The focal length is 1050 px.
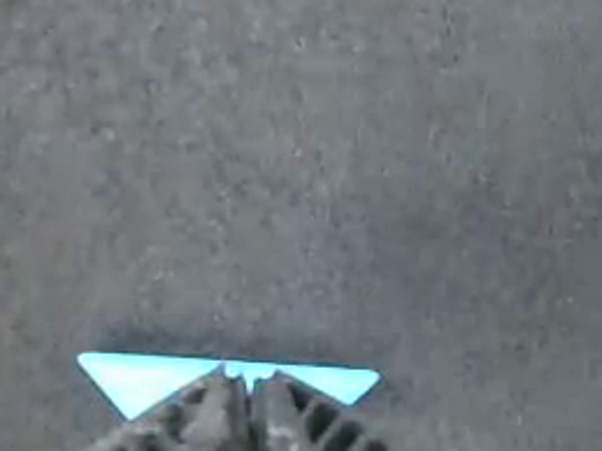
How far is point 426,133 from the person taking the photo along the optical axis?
17.9cm

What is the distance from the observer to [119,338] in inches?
6.89

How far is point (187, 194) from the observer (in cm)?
17.7

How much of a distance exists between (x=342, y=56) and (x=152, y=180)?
0.126 ft

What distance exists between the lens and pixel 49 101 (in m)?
0.18

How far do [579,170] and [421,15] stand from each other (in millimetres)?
38

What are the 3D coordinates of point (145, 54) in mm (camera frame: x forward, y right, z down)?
(179, -26, -29)

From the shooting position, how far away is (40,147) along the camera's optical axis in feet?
0.58

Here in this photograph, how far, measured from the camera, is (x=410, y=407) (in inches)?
6.87

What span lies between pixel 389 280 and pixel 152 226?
41mm

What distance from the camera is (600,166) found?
17.8 centimetres

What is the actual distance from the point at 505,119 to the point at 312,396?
2.90 inches

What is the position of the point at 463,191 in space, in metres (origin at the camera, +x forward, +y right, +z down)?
(0.178, 0.028, -0.006)

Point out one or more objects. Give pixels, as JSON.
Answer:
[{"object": "light blue triangle", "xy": [149, 380]}]

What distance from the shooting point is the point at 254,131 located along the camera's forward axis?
178 mm
